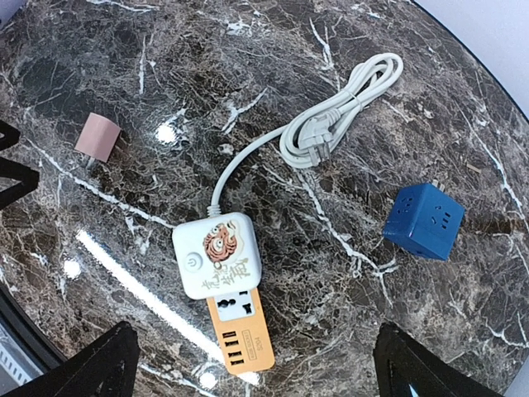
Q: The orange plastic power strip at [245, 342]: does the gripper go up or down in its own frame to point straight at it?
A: Down.
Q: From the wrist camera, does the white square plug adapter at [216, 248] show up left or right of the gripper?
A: Left.
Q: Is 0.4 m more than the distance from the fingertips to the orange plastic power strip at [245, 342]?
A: Yes.
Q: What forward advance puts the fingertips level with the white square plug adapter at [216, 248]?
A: 98 mm.
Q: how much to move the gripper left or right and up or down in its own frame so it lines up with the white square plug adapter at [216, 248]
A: 29 mm left, then 27 mm down.
